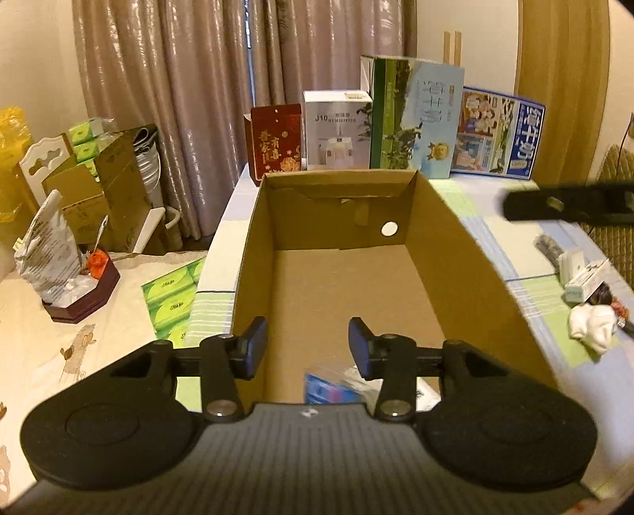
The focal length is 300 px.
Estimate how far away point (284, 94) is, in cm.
133.8
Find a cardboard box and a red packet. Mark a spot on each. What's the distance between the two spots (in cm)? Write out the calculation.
Cardboard box: at (320, 265), depth ≈ 42.5 cm
Red packet: at (276, 126), depth ≈ 55.7 cm
Gap in the image plane ≈ 28.4 cm
Depth gap = 55.7 - 42.5 = 13.2 cm
Total distance = √(gap in the image plane² + depth gap²) = √(28.4² + 13.2²) = 31.3 cm
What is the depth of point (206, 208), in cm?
166.0
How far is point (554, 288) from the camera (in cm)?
35.8
